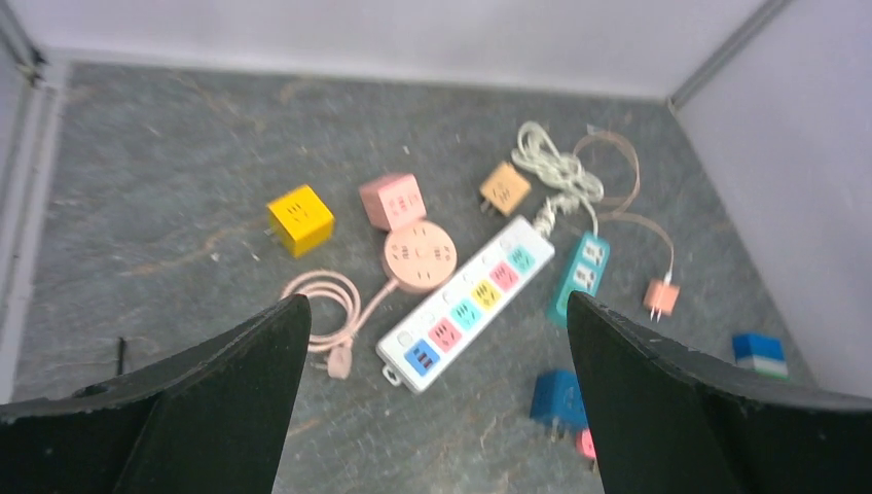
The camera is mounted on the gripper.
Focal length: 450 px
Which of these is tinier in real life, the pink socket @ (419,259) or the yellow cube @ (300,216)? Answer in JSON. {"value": "yellow cube"}
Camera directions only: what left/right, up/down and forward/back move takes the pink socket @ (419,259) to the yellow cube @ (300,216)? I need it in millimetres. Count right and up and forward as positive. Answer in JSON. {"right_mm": -143, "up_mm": 54, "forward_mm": -54}
